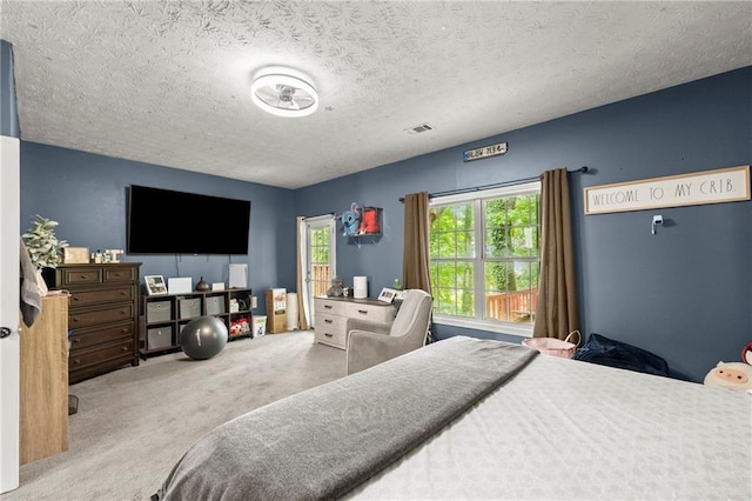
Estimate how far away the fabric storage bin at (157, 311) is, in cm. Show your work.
Edge pixels: (145, 311), (171, 311)
True size ≈ 33.9 cm
Apparent size = 171 - 145 = 26 px
Focal length ≈ 320 px
Depth = focal length × true size / apparent size = 320 × 33.9 / 26 = 417.2 cm
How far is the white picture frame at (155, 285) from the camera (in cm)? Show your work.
Edge pixels: (145, 285), (166, 285)
True size ≈ 28.4 cm
Apparent size = 166 - 145 = 21 px
Depth = focal length × true size / apparent size = 320 × 28.4 / 21 = 432.8 cm
